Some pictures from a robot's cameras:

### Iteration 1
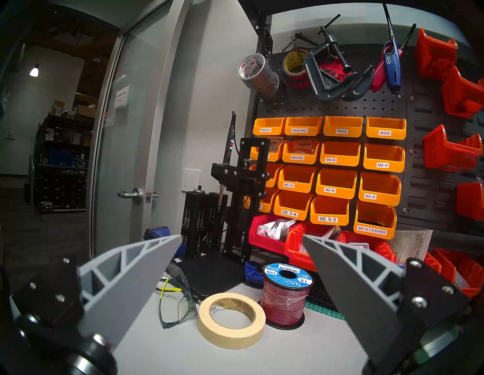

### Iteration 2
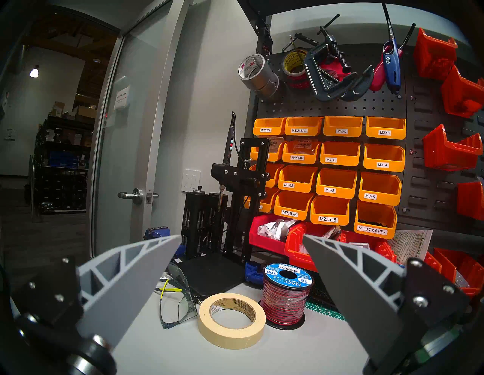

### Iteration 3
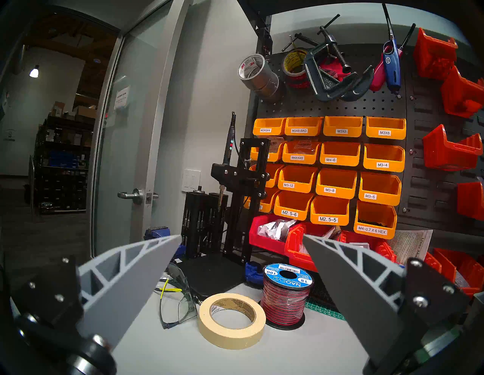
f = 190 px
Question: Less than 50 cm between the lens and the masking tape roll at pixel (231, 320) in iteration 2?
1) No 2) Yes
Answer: 2)

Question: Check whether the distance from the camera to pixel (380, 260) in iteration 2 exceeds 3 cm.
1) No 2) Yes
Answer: 2)

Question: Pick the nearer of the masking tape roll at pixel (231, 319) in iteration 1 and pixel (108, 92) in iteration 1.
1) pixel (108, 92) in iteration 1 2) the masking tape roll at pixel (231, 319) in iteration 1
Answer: 2)

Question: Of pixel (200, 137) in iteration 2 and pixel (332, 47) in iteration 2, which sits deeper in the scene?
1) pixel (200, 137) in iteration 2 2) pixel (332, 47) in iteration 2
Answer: 1)

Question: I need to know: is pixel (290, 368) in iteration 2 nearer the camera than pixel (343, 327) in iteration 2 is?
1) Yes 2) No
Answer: 1)

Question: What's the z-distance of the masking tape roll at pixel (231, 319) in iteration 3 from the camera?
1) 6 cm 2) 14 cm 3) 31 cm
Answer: 3)

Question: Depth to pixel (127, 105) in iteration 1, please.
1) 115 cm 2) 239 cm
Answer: 1)

